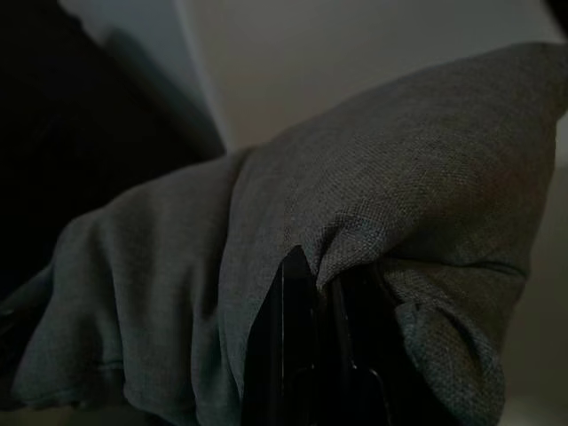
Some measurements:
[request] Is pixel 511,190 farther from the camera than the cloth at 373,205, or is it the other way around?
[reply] pixel 511,190
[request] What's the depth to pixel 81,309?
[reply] 0.154 meters
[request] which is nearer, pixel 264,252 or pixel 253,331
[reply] pixel 253,331
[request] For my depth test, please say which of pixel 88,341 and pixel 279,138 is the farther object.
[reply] pixel 279,138
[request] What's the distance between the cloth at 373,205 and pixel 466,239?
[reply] 0.035 meters
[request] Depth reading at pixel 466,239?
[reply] 0.101 meters
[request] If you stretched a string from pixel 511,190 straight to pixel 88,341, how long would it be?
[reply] 0.171 meters
